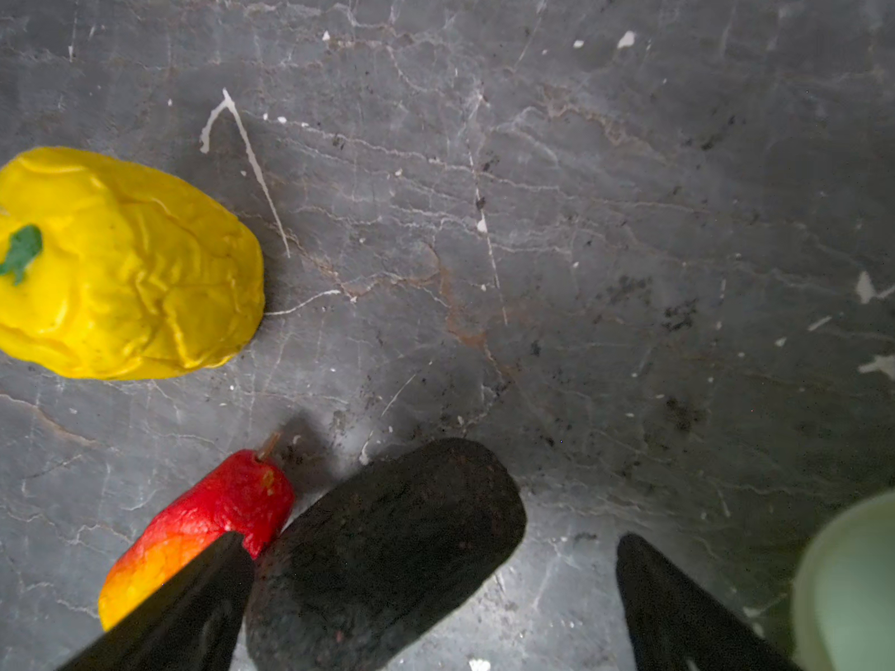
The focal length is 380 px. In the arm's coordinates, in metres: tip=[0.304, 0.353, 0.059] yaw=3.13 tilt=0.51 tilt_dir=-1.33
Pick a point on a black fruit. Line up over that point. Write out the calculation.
Black fruit: at (395, 524)
Going straight down, the gripper lands at: (437, 529)
Offset right in the picture ≈ -0.012 m
Offset up in the picture ≈ 0.001 m
Picture right, in the arm's axes = (cos(yaw), sin(yaw)) = (cos(3.13), sin(3.13)) = (-1.000, 0.012)
Picture up, in the arm's axes = (-sin(yaw), cos(yaw)) = (-0.012, -1.000)
Move = offset right × picture right + offset up × picture up = -0.012 × (-1.000, 0.012) + 0.001 × (-0.012, -1.000) = (0.012, -0.001) m
New position = tip + move = (0.304, 0.353) + (0.012, -0.001) = (0.316, 0.352) m
Length of the move = √(0.012² + (-0.001)²) = 0.012 m
Lined up before the move (within 0.02 m)? 0.012 < 0.02, so yes
